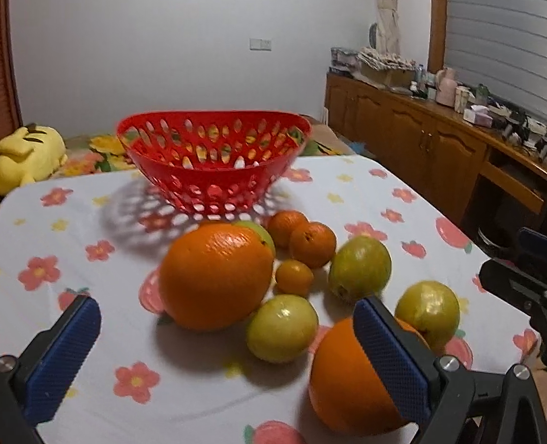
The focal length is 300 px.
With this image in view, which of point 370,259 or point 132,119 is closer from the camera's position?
point 370,259

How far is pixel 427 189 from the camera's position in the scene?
155.8cm

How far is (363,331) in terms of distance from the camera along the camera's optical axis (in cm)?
10.9

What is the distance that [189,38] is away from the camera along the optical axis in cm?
177.9

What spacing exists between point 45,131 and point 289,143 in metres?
1.054

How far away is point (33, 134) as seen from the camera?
848 mm

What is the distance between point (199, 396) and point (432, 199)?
1662mm

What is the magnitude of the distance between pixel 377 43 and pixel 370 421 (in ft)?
7.884

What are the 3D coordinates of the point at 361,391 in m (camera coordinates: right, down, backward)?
(0.050, 0.090, -0.140)

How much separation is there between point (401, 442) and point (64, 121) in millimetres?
2449

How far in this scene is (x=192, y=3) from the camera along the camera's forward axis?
1.632 m

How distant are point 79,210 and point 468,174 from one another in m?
1.552

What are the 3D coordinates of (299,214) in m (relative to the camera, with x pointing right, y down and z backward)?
(0.029, -0.008, -0.327)

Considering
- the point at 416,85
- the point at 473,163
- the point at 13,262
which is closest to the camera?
the point at 13,262

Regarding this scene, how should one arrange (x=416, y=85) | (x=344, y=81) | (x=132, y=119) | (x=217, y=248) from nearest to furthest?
1. (x=217, y=248)
2. (x=132, y=119)
3. (x=416, y=85)
4. (x=344, y=81)

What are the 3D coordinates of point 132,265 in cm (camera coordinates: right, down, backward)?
(-14.3, 4.6, -28.3)

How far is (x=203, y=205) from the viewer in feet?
1.127

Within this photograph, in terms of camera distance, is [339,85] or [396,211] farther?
[339,85]

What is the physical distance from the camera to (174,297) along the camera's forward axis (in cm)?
19.5

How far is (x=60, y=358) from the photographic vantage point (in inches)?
2.65

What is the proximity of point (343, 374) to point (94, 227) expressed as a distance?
0.322 m

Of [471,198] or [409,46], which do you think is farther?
[409,46]

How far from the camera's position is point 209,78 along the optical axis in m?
2.009
